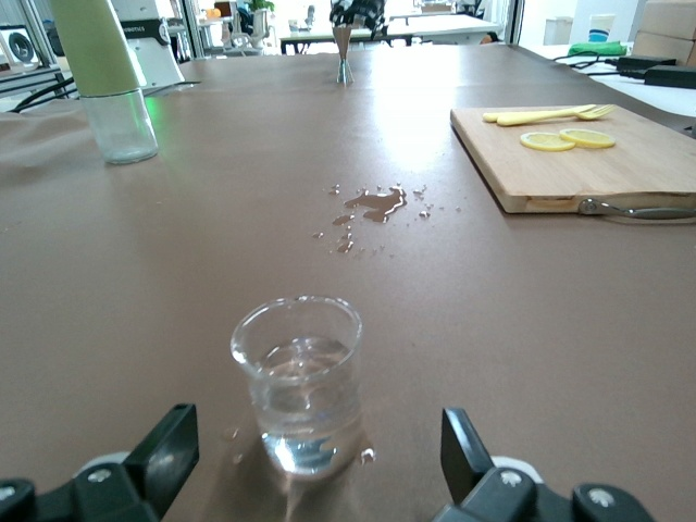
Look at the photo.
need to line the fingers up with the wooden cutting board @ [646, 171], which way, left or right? It's right for the wooden cutting board @ [646, 171].
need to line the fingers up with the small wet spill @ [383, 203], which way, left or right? It's right for the small wet spill @ [383, 203].
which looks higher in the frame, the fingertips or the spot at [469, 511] The fingertips are higher in the frame.
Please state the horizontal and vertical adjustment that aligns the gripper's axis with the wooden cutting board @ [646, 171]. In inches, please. You'd move 11.3 in right and 4.6 in up.
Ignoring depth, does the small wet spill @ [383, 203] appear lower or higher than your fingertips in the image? The small wet spill @ [383, 203] is higher in the image.
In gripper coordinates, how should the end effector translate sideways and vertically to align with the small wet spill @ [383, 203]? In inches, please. Go 1.7 in right and 3.4 in up.
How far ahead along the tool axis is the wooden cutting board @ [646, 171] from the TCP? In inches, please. About 9.2 in, forward only.
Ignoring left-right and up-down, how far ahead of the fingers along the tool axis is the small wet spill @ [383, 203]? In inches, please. Around 9.5 in to go.
